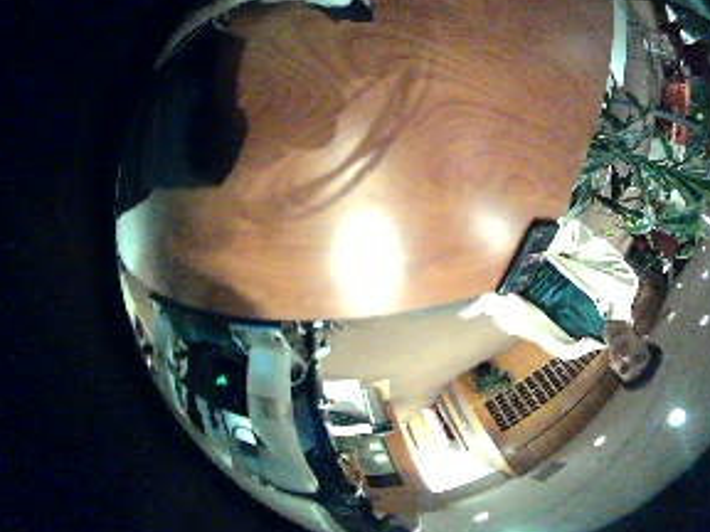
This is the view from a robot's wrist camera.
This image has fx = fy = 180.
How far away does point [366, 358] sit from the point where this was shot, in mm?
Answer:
Roughly 2243 mm from the viewpoint.
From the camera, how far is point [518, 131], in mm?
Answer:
About 94 mm.
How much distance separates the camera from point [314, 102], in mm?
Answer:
Close to 107 mm.
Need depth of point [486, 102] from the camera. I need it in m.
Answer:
Around 0.085 m.
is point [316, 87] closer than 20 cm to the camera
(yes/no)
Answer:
yes
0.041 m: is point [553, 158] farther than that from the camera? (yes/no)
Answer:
yes
